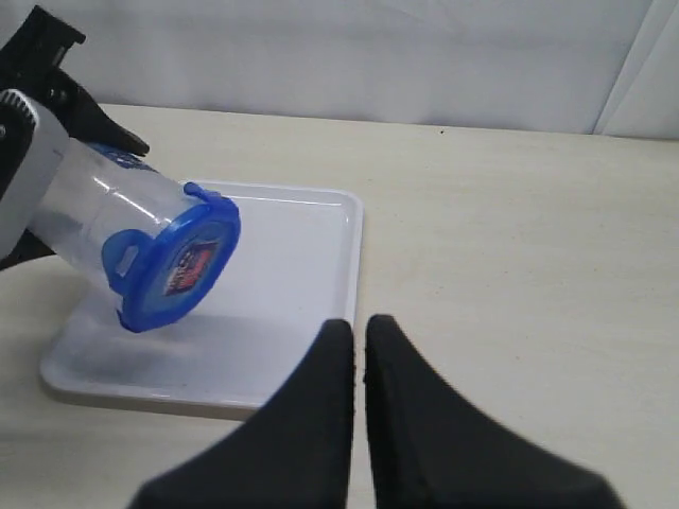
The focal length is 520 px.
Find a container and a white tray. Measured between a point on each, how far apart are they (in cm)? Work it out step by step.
Container: pixel (154, 239), depth: about 25.1 cm
White tray: pixel (218, 363), depth: about 36.6 cm
Difference across the image: about 8.8 cm
Depth difference = 36.6 - 25.1 = 11.5 cm
Distance = sqrt(difference across the image^2 + depth difference^2) = sqrt(8.8^2 + 11.5^2) = 14.5 cm
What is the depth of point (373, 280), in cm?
44.3
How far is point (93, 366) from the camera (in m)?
0.36
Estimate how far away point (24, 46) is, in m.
0.25
